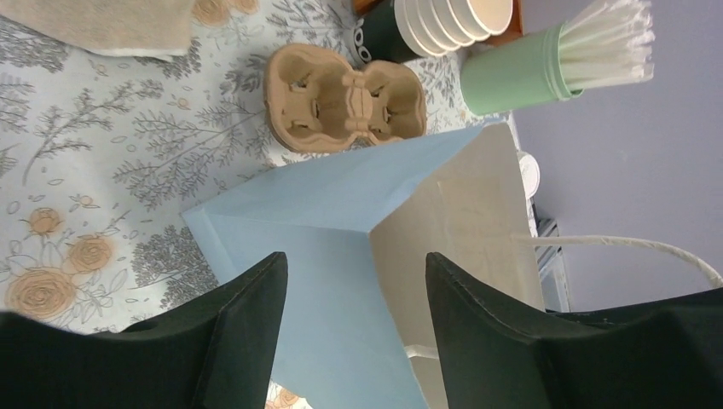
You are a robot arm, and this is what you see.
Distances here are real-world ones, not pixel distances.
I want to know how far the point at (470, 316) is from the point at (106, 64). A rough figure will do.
roughly 35 centimeters
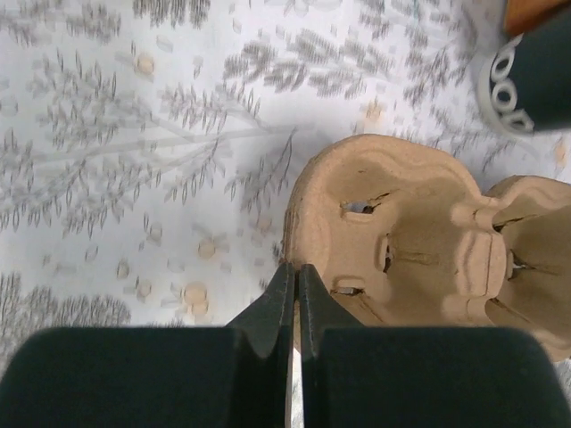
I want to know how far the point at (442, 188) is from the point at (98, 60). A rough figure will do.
roughly 18 centimeters
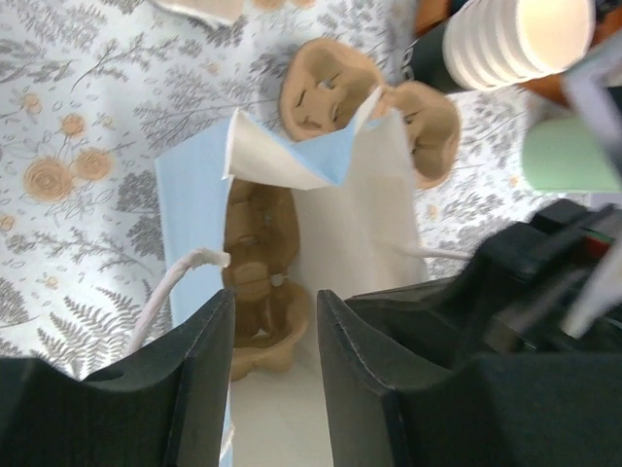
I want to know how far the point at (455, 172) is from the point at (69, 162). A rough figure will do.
roughly 45 centimeters
